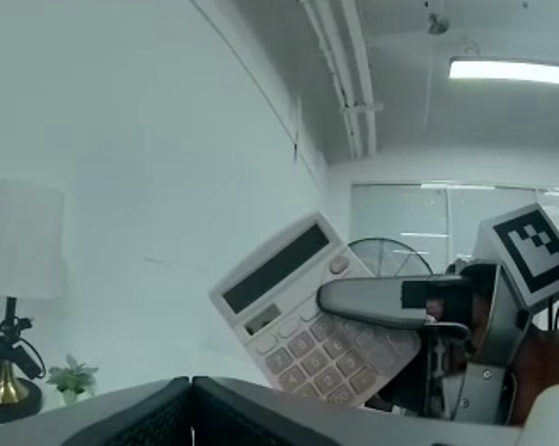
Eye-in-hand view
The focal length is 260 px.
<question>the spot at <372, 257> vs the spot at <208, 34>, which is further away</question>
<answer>The spot at <372, 257>.</answer>
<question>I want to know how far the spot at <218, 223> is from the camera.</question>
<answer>101.6cm.</answer>
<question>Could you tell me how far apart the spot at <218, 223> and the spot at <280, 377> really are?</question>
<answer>87.2cm.</answer>
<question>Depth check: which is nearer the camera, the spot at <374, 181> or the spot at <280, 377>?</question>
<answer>The spot at <280, 377>.</answer>
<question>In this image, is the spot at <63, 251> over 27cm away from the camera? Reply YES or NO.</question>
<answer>YES.</answer>
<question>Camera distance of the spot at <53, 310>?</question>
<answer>38.4cm.</answer>
